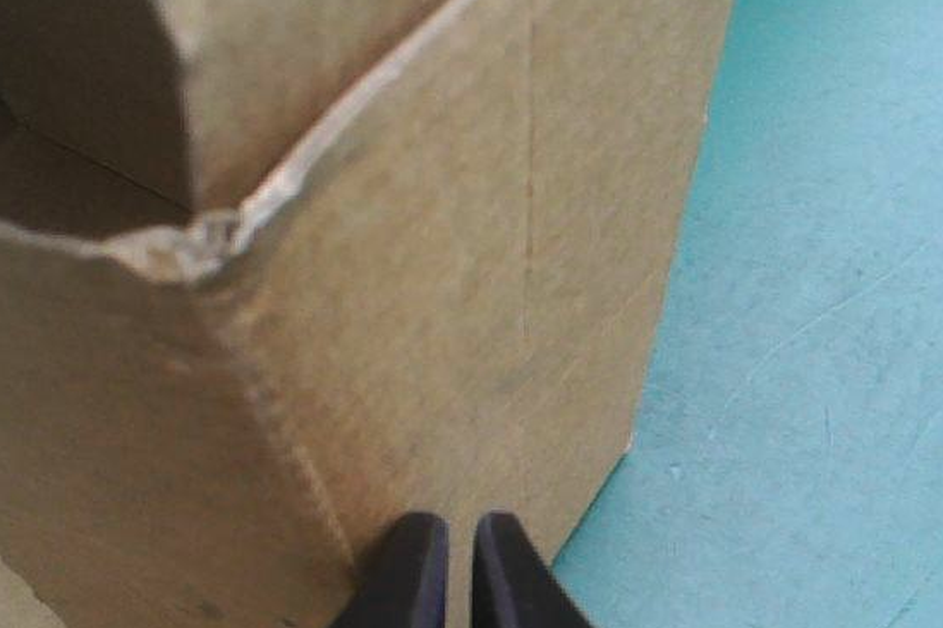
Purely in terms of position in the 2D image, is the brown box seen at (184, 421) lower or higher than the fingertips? higher
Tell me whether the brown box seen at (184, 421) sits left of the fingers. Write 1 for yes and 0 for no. 1
